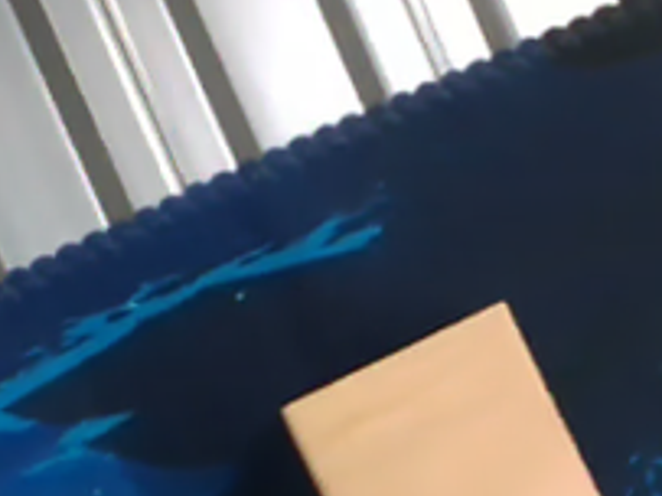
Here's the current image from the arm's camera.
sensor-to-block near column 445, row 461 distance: 35.8 centimetres.
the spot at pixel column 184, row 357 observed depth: 41.8 centimetres.
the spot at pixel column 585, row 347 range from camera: 42.4 centimetres.
